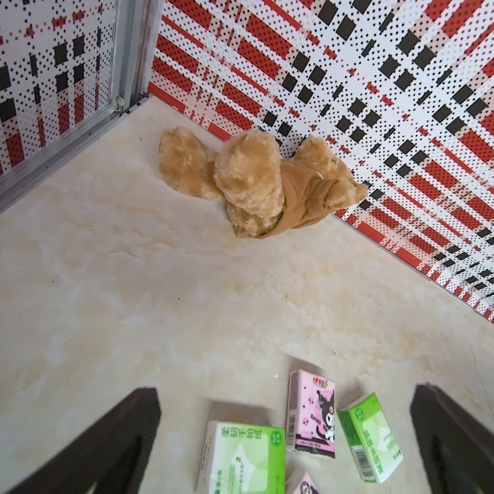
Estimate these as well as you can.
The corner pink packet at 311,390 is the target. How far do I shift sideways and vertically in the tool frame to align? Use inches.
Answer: 1.3 inches to the right, 7.6 inches down
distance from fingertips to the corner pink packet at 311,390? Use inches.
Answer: ~9.6 inches
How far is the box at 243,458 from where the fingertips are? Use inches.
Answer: ~8.0 inches
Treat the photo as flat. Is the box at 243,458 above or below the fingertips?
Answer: below
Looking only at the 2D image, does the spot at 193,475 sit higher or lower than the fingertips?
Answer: lower
